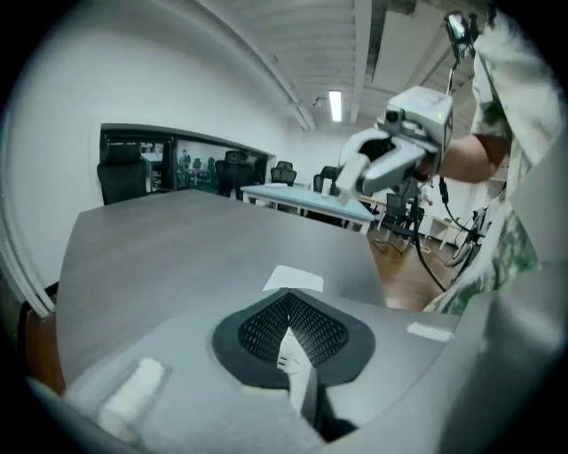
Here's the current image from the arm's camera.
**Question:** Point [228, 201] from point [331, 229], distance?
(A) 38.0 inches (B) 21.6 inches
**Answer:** (B)

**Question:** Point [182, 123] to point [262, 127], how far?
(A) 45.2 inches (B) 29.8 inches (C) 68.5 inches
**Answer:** (C)

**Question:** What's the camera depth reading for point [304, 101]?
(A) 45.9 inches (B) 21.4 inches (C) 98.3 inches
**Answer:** (C)

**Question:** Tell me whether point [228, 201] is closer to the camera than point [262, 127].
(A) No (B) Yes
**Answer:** (B)

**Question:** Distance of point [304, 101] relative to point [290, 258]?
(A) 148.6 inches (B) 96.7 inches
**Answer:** (A)

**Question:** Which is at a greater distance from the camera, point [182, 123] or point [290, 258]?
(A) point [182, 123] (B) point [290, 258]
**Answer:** (A)

